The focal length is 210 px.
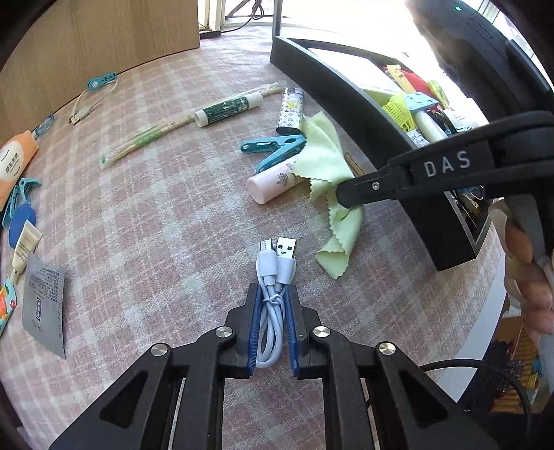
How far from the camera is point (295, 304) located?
99mm

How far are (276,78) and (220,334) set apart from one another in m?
0.284

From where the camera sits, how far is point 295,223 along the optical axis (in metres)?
0.149

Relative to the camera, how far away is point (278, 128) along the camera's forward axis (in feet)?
0.566

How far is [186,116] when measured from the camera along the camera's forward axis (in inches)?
6.58

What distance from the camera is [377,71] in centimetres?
22.5

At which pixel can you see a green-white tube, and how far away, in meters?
(225, 109), 0.165 meters

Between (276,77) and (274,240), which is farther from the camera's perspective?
(276,77)

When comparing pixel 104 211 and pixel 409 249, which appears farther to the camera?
pixel 409 249

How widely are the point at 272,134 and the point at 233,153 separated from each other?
0.042 m

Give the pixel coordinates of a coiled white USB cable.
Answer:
(275,277)

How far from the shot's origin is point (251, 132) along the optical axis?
0.175 metres

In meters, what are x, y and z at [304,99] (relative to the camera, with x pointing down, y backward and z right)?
(-0.156, -0.209, 0.036)

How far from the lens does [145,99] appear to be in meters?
0.177

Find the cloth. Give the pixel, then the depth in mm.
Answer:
(325, 163), 145 mm

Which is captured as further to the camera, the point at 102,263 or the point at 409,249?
the point at 409,249

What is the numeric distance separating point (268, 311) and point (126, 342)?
0.097 metres

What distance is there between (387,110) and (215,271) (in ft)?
0.727

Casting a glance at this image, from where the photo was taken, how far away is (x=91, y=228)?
0.392 feet

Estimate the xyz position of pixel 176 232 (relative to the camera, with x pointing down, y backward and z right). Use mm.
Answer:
(-1, -132, -65)
